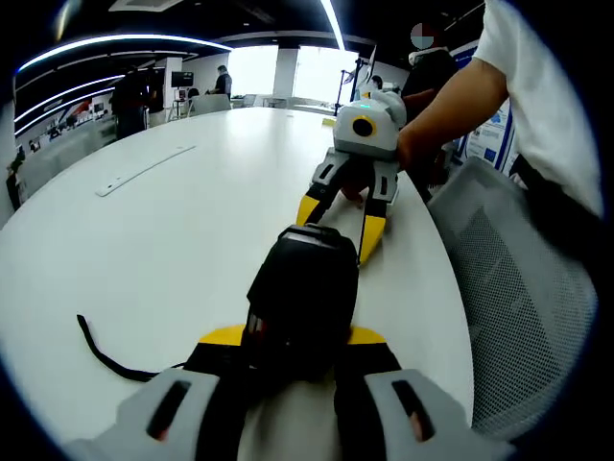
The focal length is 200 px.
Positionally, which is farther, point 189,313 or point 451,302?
point 451,302

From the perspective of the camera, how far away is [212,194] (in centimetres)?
26.9

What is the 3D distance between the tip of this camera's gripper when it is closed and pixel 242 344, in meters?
0.04

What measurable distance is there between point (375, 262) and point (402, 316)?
6.8 centimetres

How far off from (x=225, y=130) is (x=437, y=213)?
2.345 ft

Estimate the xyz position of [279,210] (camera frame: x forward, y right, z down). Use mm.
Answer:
(258, -27, -32)

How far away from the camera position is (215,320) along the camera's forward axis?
134mm

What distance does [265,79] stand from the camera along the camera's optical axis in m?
4.31

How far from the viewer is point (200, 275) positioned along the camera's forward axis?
0.16 metres

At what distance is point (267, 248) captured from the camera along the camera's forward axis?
0.665 feet

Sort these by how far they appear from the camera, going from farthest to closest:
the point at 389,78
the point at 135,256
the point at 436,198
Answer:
the point at 389,78
the point at 436,198
the point at 135,256

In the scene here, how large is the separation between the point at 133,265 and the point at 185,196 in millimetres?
137

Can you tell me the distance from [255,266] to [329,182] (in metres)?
0.12

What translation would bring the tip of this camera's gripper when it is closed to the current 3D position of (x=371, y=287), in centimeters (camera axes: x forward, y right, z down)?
(6.5, 6.5, -0.9)

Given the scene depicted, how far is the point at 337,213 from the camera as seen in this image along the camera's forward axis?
27.3 cm

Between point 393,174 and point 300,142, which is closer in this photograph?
point 393,174

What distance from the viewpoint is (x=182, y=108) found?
9.650ft

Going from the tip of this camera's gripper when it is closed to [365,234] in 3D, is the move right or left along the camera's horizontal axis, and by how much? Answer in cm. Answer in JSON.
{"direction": "right", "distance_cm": 6.3}

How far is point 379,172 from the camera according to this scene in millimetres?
222

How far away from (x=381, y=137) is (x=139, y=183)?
393 mm

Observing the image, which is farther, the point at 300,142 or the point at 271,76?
the point at 271,76

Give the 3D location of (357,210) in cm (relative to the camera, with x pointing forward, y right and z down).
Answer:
(28.8, 8.4, -3.6)

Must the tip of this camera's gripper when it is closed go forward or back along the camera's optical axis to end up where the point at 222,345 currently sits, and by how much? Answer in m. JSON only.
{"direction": "back", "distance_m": 0.032}

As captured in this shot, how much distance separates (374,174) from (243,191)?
185 mm

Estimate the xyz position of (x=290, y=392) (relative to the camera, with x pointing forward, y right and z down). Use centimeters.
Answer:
(10.2, -0.7, 10.2)

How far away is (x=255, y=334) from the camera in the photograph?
0.07 metres

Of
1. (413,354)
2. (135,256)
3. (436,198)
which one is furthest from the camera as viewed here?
(436,198)
